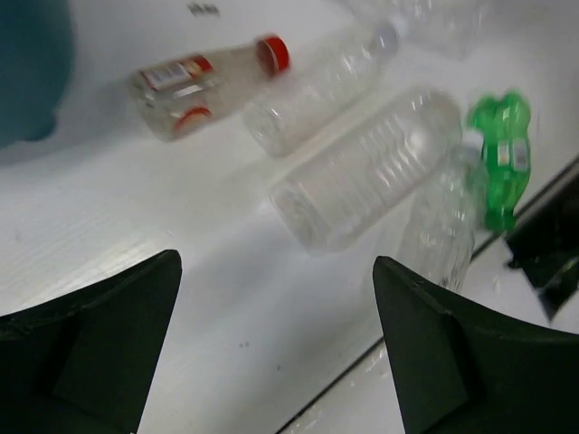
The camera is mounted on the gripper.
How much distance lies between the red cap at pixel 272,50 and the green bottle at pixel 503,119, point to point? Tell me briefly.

They're about 27.3 centimetres apart.

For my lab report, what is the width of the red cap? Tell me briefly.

I'd say 2.9 centimetres.

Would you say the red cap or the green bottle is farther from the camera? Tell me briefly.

Looks like the green bottle.

